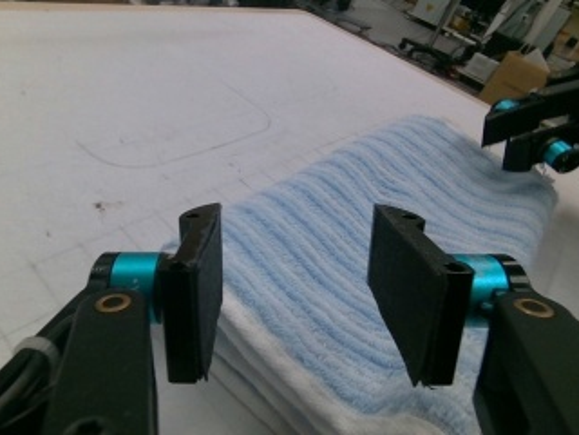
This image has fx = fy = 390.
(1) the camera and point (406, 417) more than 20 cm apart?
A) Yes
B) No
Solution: B) No
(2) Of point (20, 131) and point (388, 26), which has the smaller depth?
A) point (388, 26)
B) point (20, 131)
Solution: B) point (20, 131)
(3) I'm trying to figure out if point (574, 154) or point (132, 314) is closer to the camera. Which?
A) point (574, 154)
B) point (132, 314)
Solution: B) point (132, 314)
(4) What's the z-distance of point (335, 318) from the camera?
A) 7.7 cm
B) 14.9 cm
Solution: B) 14.9 cm
